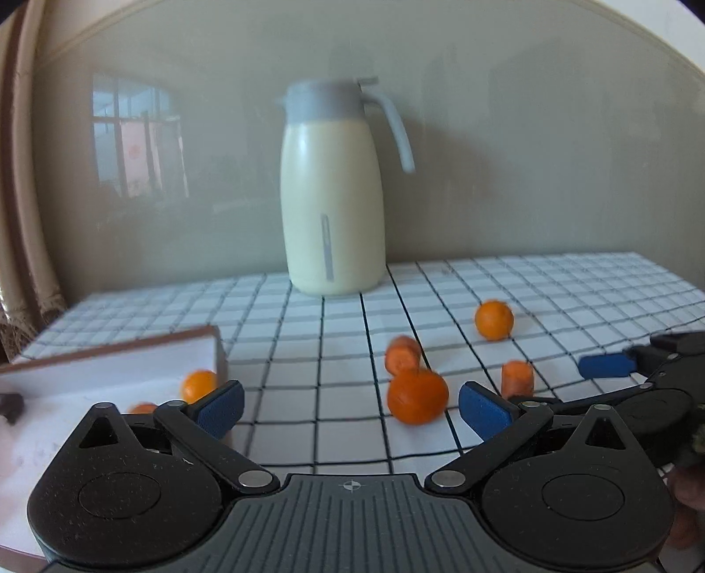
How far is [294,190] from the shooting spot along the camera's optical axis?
0.373m

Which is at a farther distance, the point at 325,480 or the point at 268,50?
the point at 268,50

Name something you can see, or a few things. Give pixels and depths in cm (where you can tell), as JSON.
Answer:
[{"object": "box", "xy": [111, 351], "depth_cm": 24.6}, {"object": "orange", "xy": [200, 386]}]

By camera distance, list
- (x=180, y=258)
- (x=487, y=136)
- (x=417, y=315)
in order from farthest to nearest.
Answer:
(x=180, y=258) > (x=487, y=136) > (x=417, y=315)

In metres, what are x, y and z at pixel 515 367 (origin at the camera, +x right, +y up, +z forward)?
(0.122, -0.047, 0.221)

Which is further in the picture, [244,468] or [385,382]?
[385,382]

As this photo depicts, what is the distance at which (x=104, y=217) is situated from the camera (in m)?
0.474

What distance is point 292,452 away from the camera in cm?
20.4

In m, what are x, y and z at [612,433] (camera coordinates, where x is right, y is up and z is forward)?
(0.075, -0.037, 0.067)

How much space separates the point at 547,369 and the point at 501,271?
0.242 m

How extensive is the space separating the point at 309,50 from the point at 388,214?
0.986ft

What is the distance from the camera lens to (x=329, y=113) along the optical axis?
33.5cm

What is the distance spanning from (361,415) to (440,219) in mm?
382

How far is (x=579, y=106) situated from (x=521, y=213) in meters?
0.262

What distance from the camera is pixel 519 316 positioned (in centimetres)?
34.3

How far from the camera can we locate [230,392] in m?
0.119

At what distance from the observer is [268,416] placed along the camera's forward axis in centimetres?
23.6

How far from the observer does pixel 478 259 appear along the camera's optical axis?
0.514 metres
